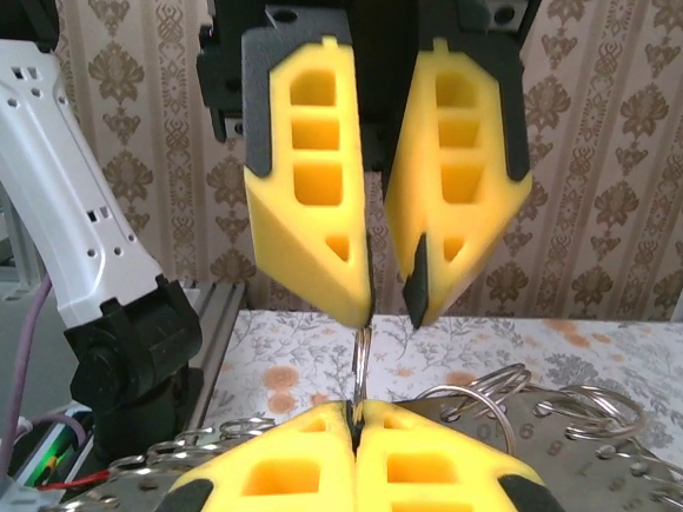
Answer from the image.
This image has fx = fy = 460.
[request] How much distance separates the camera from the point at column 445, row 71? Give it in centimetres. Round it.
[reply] Depth: 11 cm.
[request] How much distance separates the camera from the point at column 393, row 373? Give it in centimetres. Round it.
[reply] Depth: 52 cm.
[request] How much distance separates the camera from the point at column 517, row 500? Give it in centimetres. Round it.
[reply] Depth: 6 cm.
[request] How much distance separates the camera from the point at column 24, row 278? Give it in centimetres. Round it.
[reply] Depth: 65 cm.
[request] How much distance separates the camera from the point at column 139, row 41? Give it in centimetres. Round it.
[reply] Depth: 57 cm.
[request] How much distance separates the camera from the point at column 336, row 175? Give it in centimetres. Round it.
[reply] Depth: 10 cm.
